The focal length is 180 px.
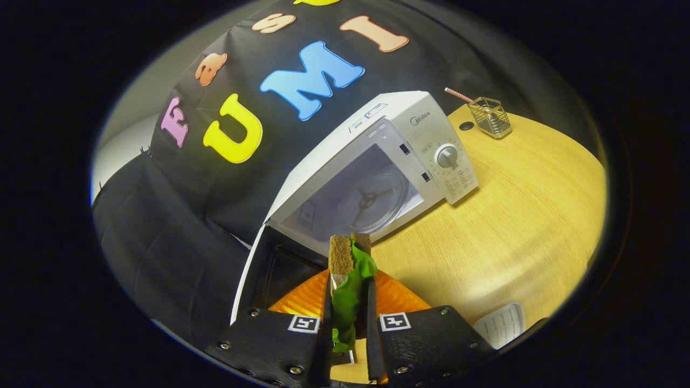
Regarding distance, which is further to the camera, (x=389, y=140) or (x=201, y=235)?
(x=201, y=235)

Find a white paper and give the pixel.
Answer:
(501, 324)

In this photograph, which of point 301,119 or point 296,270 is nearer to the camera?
point 296,270

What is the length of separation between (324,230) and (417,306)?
0.348m

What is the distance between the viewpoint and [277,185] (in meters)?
0.790

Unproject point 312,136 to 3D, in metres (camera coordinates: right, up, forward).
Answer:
(-0.150, 0.299, 0.654)

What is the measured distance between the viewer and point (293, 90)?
531mm

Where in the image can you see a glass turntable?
(374,197)

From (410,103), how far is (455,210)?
255 millimetres

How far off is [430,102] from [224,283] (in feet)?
3.771

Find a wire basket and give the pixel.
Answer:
(490, 117)

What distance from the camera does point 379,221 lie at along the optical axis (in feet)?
1.269

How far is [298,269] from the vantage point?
314 mm

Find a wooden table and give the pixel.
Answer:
(512, 215)

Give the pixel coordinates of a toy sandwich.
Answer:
(347, 263)

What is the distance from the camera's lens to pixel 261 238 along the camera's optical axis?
28.4 cm

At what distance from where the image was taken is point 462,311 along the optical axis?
177mm

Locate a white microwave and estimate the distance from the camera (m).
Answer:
[415, 121], 0.204 m

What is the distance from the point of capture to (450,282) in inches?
9.10

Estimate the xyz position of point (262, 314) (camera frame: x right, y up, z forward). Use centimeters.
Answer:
(-4.2, -6.3, 6.0)

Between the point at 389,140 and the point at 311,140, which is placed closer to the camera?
the point at 389,140

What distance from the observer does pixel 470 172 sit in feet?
0.864
